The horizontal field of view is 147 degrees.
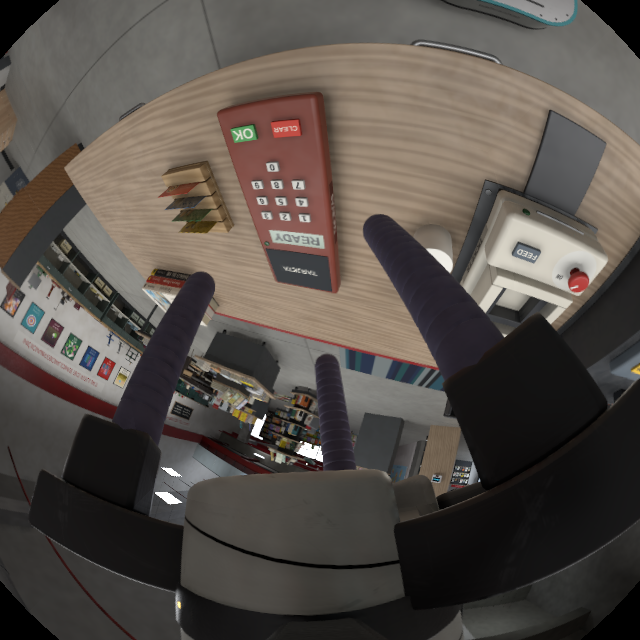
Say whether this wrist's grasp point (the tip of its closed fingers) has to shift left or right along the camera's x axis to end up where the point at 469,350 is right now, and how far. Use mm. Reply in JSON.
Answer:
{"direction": "right", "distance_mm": 40}

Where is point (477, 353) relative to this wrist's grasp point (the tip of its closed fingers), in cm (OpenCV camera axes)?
(4.1, 2.1, -9.9)

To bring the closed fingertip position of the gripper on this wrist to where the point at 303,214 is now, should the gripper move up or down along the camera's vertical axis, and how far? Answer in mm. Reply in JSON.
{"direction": "up", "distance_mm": 137}

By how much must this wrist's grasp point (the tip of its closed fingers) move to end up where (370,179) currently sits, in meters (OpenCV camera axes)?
(0.079, -0.174, 0.153)

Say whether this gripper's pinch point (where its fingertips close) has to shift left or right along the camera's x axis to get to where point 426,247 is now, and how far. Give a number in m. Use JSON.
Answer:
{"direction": "right", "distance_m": 0.150}

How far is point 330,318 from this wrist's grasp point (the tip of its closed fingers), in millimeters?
508

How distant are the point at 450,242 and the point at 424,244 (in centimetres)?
4.8

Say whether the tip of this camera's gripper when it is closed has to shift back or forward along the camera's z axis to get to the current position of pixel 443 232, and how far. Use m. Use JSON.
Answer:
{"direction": "forward", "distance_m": 0.166}

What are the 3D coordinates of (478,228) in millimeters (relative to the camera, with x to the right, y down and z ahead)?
(223, -129, 284)

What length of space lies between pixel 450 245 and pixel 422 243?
45 millimetres

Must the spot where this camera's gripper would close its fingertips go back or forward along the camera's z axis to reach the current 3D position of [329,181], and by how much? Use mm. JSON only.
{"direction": "forward", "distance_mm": 153}

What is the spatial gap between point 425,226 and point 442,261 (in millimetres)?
61

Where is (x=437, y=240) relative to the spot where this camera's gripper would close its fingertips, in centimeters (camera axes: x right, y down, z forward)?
(16.8, -9.1, 15.6)

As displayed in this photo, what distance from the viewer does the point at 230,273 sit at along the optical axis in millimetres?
616

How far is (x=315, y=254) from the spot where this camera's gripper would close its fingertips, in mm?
284

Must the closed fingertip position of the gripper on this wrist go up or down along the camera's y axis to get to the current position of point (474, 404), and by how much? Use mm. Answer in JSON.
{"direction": "down", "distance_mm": 30}

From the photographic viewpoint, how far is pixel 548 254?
0.640 ft

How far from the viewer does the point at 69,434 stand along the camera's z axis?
384.1cm

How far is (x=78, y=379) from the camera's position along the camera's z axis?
429.4 centimetres

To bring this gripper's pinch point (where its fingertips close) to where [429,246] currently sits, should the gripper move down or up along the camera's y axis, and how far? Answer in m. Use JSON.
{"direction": "up", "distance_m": 0.081}
